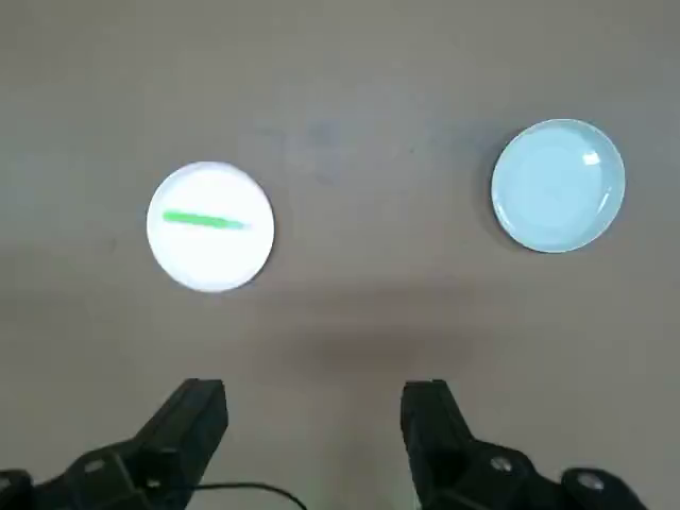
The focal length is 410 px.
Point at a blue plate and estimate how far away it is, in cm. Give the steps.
Position in the image: (558, 183)
Endpoints: (558, 119), (558, 252)
Span in pixels = 252 − 119 = 133 px
Physical span ≈ 18.5 cm
Distance = focal length × physical span / span in pixels = 410 × 18.5 / 133 = 57.0 cm
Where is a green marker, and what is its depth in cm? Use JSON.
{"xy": [175, 217], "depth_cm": 59.9}
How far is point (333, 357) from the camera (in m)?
0.63
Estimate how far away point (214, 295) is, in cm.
61.9
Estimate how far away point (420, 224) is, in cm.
59.8
